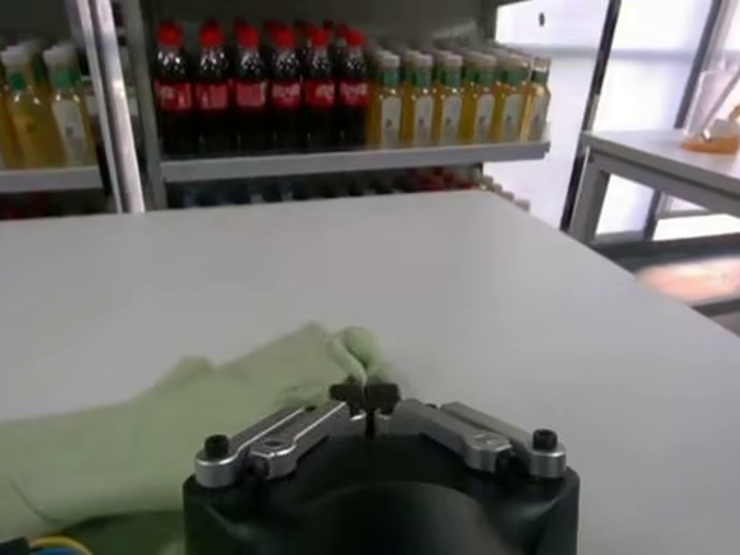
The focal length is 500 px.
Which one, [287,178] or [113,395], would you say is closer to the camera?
[113,395]

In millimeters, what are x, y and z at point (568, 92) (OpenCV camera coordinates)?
(709, -659, 1808)

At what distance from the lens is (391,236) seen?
20.17 inches

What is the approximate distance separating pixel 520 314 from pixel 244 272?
0.23 metres

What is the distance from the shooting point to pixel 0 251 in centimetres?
43.8

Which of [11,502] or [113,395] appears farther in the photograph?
[113,395]

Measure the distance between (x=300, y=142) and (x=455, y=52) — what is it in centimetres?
41.2

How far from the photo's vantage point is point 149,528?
0.21m

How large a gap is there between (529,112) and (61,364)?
43.63 inches

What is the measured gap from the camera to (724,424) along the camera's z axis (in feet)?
0.95

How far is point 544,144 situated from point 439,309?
943 mm

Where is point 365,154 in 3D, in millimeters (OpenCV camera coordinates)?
(-10, -257, 1051)

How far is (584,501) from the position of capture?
241 mm

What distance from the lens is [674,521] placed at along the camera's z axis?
0.23 m

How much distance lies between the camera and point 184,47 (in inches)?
36.00

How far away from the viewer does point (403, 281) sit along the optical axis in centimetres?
43.1

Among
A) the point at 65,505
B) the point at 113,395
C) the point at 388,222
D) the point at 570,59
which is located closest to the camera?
the point at 65,505

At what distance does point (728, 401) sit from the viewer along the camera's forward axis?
30.7 centimetres

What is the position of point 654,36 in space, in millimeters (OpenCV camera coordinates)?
(1071, -904, 1915)

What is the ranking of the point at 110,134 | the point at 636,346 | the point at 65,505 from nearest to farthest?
the point at 65,505 < the point at 636,346 < the point at 110,134

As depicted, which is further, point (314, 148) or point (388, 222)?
point (314, 148)

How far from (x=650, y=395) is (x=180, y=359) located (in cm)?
29.6

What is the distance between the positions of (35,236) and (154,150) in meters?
0.48
